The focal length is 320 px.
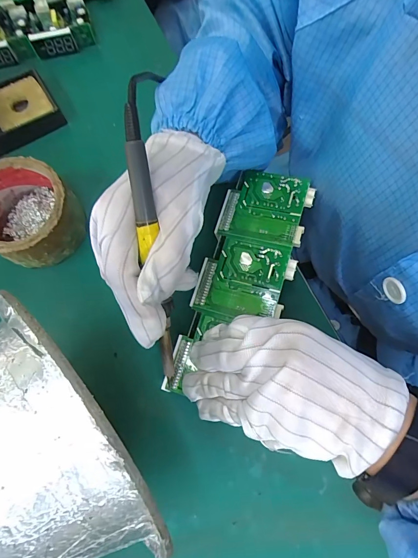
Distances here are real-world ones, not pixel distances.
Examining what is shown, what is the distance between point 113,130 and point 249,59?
16.6 centimetres

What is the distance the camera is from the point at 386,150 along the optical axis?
0.215m

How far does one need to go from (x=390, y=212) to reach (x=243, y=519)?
0.820ft

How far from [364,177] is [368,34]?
90 millimetres

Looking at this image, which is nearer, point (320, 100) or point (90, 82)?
point (320, 100)

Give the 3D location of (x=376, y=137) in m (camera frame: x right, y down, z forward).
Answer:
(0.113, -0.096, 0.219)

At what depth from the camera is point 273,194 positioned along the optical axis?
28.8 cm

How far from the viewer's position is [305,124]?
0.283 m

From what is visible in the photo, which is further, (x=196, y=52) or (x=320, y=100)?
(x=320, y=100)

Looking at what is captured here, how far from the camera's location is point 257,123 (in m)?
0.253

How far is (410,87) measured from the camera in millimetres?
193

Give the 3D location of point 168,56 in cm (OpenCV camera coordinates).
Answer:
(-5.0, -27.2, 39.6)

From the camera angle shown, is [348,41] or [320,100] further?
[320,100]

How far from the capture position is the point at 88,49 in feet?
1.186

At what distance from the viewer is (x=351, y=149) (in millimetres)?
239

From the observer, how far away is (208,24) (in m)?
0.266

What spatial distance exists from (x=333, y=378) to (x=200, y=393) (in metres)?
0.096

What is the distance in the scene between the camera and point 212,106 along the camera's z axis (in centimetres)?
22.5

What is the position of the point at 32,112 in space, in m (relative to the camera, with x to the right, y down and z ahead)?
(-0.179, -0.169, 0.329)

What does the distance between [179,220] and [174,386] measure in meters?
0.133

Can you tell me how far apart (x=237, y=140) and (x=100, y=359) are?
0.210 m

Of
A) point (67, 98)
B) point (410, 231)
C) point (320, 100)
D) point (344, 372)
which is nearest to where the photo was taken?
point (344, 372)

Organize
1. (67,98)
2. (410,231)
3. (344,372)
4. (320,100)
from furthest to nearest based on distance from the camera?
(67,98) → (320,100) → (410,231) → (344,372)
